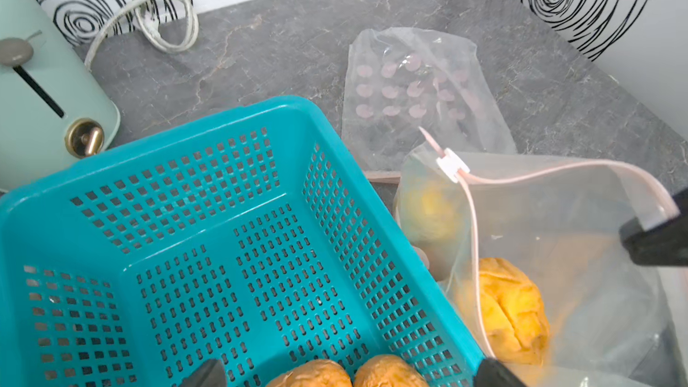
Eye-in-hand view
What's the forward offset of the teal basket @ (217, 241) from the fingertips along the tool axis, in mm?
That'd be 218mm.
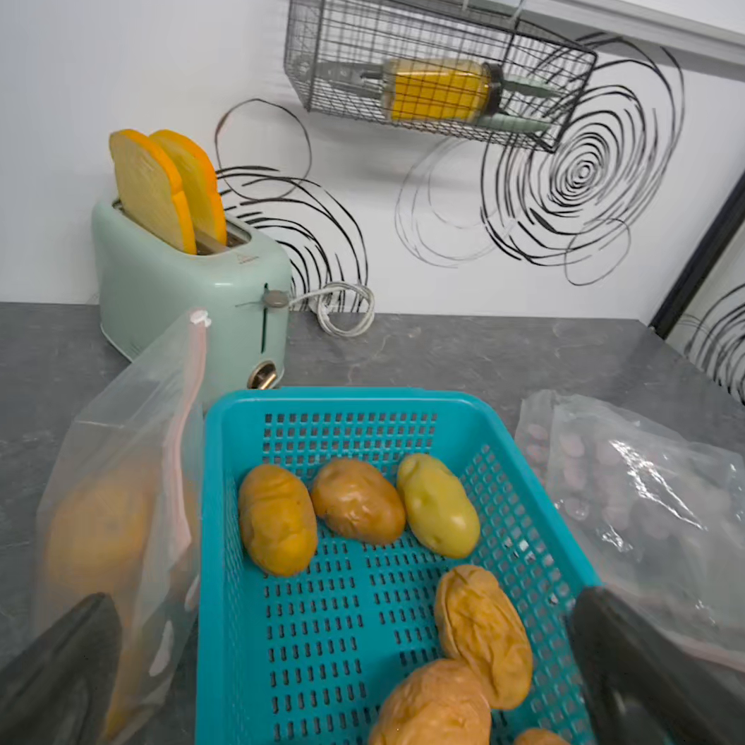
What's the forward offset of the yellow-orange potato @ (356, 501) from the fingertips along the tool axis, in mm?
That'd be 240mm.
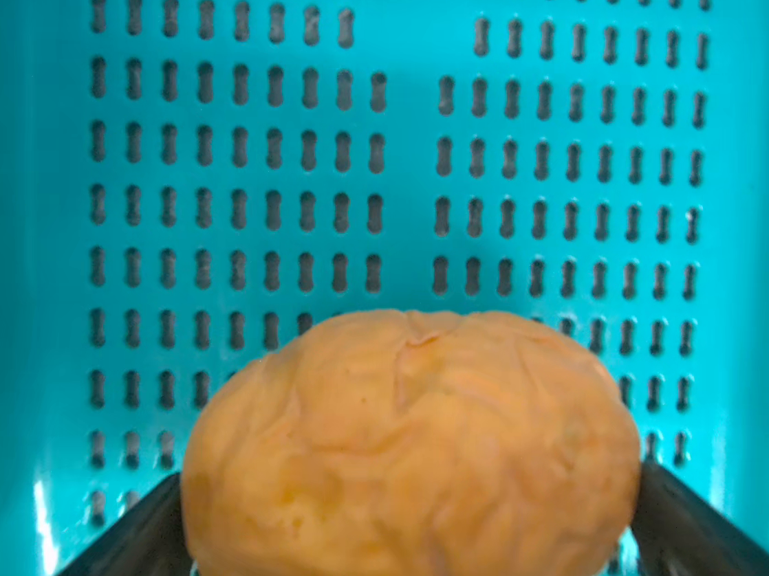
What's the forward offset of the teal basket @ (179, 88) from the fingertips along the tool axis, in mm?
That'd be 59mm.
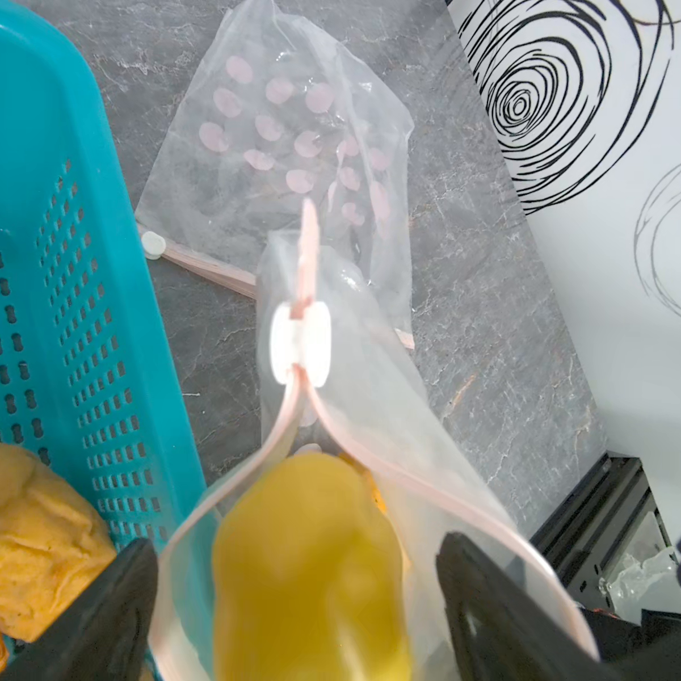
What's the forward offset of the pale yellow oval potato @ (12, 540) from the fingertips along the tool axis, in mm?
That'd be 39mm.
